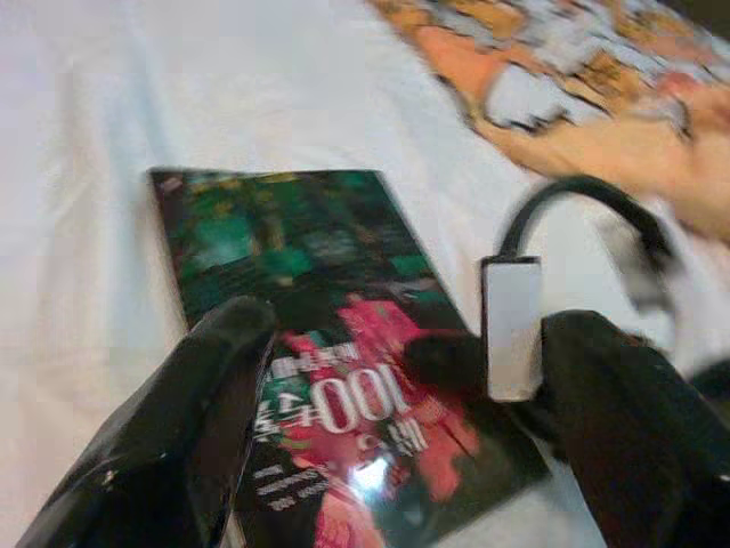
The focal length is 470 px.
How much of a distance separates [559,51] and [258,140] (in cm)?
39.0

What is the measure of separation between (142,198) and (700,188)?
408 mm

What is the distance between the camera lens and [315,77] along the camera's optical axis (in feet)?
1.173

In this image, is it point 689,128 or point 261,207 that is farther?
point 689,128

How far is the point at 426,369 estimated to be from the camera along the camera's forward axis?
221 mm

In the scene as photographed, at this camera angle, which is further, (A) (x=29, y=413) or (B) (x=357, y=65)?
(B) (x=357, y=65)

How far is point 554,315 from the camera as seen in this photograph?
97mm

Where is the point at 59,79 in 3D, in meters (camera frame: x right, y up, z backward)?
(-0.181, 0.116, -0.272)

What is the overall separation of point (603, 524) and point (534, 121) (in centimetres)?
38.1

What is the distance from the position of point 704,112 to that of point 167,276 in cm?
48.0

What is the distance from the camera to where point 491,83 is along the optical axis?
0.426m

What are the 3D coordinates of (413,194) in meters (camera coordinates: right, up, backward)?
(0.029, 0.052, -0.299)

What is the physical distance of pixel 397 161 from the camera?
0.316 metres

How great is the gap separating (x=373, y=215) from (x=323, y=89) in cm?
13.3

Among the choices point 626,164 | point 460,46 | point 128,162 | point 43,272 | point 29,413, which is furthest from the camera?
point 460,46

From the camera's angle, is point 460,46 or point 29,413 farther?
point 460,46

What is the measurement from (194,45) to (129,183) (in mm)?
158

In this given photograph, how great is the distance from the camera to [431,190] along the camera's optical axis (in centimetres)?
30.7

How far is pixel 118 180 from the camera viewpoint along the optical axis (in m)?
0.236

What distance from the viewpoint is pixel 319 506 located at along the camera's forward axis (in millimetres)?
174

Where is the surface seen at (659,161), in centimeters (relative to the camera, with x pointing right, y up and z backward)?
(23.5, 9.2, -37.2)

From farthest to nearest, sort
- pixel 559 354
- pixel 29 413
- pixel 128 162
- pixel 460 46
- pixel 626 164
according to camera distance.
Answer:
pixel 460 46, pixel 626 164, pixel 128 162, pixel 29 413, pixel 559 354

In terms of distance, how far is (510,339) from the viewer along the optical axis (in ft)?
0.349
